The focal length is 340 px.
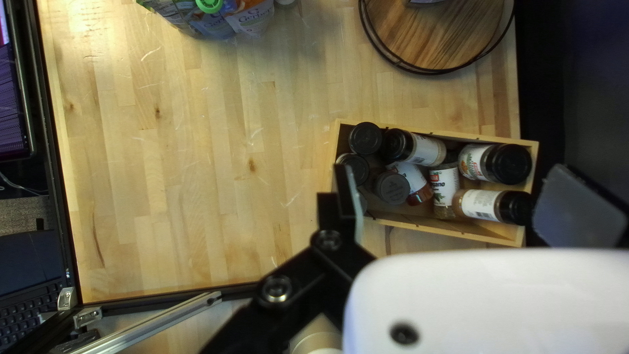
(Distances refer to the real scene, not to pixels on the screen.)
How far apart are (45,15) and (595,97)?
0.943 m

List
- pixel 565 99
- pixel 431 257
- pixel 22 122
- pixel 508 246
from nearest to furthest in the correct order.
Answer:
1. pixel 431 257
2. pixel 508 246
3. pixel 22 122
4. pixel 565 99

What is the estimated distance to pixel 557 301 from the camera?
0.241ft

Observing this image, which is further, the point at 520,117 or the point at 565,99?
the point at 565,99

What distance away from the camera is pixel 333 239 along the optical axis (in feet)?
0.378

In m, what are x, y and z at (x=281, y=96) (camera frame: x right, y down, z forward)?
(-0.043, -0.123, 0.567)

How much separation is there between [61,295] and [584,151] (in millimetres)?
966

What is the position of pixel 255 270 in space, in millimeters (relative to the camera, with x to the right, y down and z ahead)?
(-88, 169, 587)

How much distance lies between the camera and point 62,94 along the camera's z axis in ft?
1.802

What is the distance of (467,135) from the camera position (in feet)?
1.571

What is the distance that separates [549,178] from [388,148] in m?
0.325

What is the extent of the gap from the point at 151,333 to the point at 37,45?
18.78 inches

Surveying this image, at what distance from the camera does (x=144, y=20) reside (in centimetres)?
54.7

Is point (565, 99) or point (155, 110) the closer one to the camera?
point (155, 110)

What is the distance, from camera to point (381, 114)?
1.895ft

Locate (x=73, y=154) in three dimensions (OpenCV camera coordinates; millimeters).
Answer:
(-379, -27, 557)

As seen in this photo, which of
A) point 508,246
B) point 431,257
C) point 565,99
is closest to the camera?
point 431,257

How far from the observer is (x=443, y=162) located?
541 mm

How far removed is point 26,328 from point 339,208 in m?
0.927

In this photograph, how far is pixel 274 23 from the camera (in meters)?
0.558

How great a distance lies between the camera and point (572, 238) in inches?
5.33

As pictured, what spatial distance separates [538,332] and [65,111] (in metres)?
0.662
